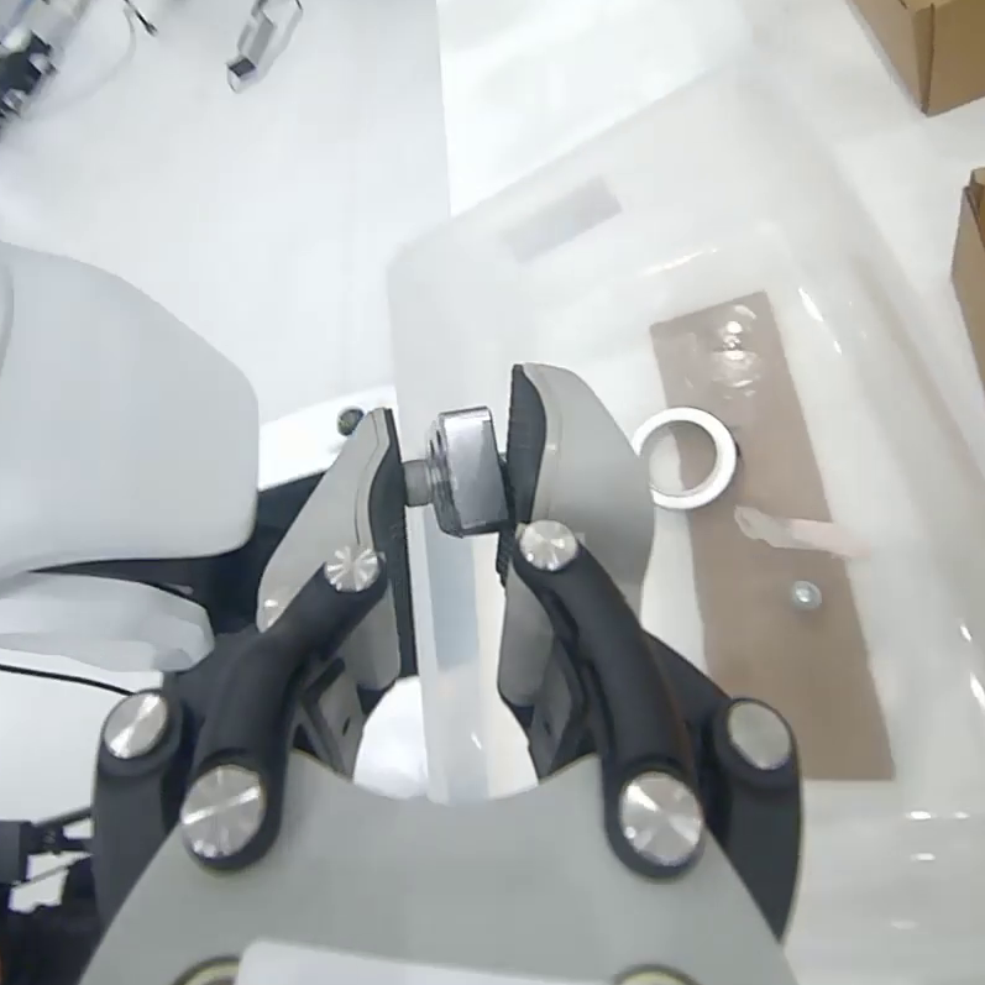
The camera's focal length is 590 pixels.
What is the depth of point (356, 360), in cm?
153.9
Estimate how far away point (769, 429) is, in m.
0.276
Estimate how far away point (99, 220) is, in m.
2.661
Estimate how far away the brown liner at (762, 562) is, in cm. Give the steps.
Physical size ≈ 21.5 cm
Endpoints: (697, 310), (818, 778)
Size in pixels = sqrt((818 - 697)^2 + (778 - 310)^2) = 483 px
Distance from the camera = focal length * physical size / size in pixels = 590 * 21.5 / 483 = 26.3 cm
